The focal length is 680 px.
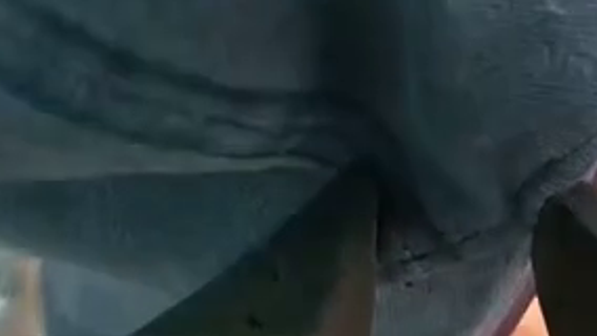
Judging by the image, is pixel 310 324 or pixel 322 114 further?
pixel 322 114

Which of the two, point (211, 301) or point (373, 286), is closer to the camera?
point (211, 301)

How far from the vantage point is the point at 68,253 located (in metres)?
0.119

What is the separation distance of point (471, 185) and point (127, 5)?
5.6 cm

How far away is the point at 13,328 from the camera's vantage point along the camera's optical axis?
23.2cm

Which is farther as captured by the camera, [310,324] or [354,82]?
[354,82]

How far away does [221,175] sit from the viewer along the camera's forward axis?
10.8cm

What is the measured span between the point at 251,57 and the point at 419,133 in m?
0.027

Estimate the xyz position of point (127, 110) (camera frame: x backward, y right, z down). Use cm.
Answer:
(-10.5, -2.5, -0.9)

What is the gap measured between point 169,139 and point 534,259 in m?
0.057

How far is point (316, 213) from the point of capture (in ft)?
0.288

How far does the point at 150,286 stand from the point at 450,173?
0.056 meters

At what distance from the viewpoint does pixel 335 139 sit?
10.3 centimetres

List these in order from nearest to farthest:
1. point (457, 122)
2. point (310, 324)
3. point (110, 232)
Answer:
point (310, 324) < point (457, 122) < point (110, 232)

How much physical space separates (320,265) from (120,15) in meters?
0.051

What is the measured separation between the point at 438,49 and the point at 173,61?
0.127 ft

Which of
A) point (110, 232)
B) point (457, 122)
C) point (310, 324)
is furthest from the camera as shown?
point (110, 232)

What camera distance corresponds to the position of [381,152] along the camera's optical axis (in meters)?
0.101

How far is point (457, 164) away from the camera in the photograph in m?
0.096

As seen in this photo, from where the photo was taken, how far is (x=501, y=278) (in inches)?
4.18

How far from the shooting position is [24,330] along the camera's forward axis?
230mm

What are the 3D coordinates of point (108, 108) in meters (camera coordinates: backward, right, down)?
(-0.106, -0.028, -0.009)

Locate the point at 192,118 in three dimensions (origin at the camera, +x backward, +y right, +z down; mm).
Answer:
(-105, -15, -8)
